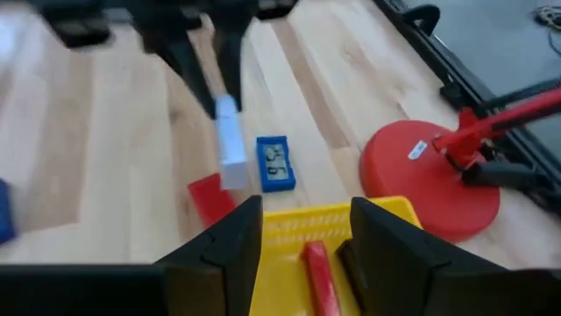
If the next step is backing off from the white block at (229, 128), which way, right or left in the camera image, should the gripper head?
right
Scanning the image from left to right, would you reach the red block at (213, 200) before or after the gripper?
before
